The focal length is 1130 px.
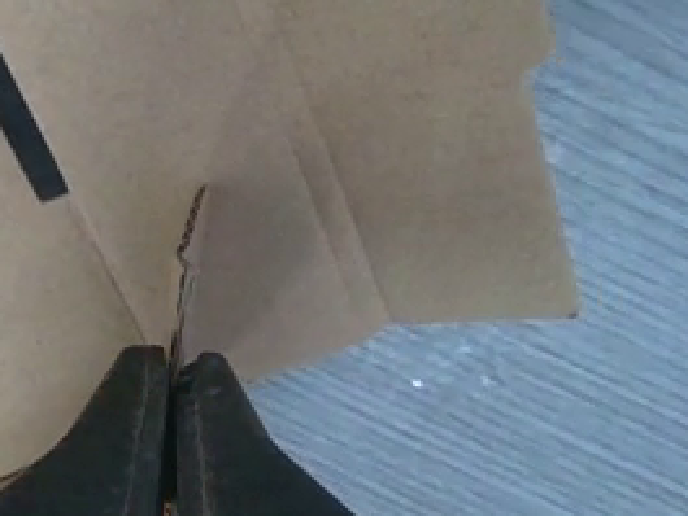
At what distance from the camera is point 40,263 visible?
17.5 centimetres

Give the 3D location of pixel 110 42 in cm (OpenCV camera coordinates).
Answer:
(-3.5, -3.2, 16.4)

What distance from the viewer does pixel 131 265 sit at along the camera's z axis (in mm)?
176

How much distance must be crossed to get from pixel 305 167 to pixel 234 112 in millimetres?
14

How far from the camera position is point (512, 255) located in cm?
18.4

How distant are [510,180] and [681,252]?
35 millimetres

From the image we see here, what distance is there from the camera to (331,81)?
168mm

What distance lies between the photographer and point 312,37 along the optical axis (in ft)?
0.54

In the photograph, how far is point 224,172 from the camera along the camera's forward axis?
17.1 cm

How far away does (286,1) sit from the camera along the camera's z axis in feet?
0.54

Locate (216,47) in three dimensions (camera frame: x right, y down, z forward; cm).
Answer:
(-1.9, -3.1, 16.5)

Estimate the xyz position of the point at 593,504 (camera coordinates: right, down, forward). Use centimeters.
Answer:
(4.4, 4.4, 21.0)

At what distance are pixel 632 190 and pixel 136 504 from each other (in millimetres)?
122

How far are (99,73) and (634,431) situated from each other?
0.367ft

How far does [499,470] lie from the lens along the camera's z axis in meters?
0.21

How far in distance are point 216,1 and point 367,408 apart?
3.07 inches

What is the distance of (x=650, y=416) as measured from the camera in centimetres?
20.4

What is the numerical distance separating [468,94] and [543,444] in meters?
0.07
